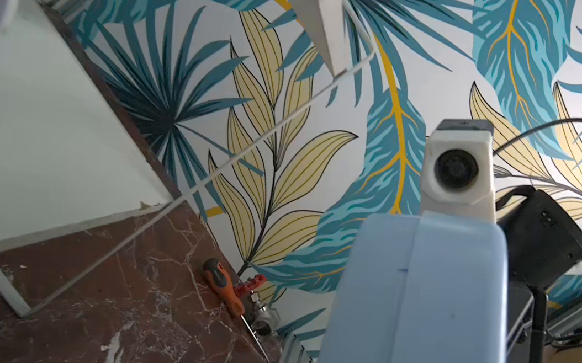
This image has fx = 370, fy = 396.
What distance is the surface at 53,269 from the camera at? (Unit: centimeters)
40.4
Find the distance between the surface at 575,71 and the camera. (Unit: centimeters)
64.5
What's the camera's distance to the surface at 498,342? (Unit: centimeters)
7.0
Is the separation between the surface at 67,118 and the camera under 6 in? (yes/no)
no
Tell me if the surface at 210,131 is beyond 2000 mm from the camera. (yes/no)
no
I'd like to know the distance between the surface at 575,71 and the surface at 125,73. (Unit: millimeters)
858
